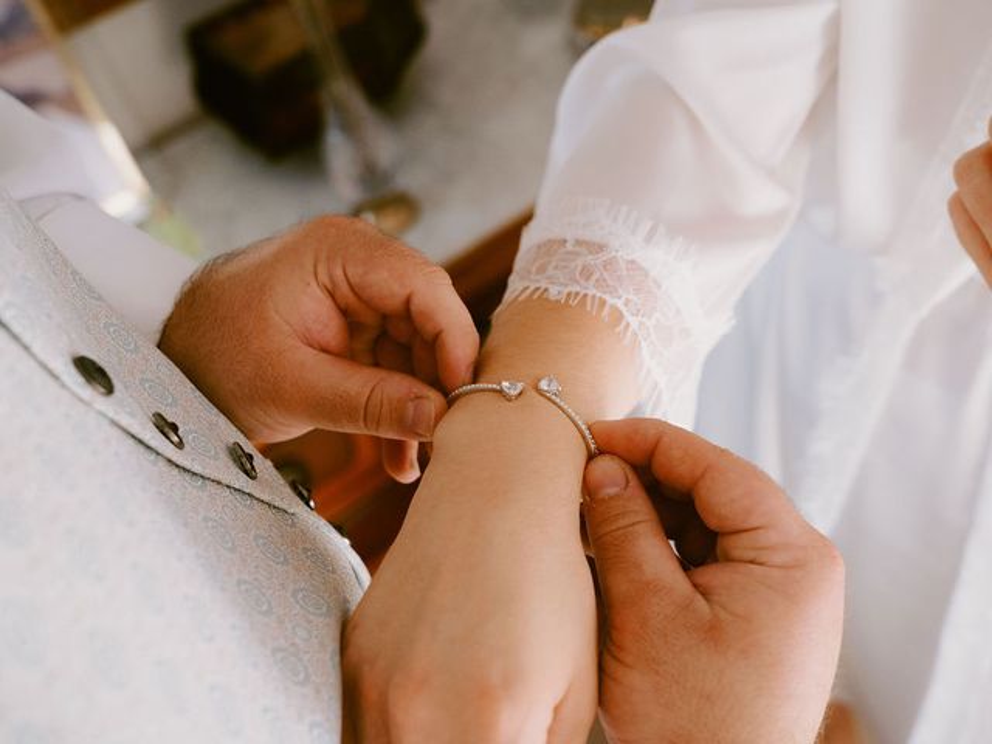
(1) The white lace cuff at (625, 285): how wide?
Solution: roughly 9.7 centimetres
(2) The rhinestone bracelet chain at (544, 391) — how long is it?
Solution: roughly 5.3 centimetres
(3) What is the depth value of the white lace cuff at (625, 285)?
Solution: roughly 52.8 centimetres
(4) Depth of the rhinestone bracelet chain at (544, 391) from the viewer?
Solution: roughly 49.0 centimetres
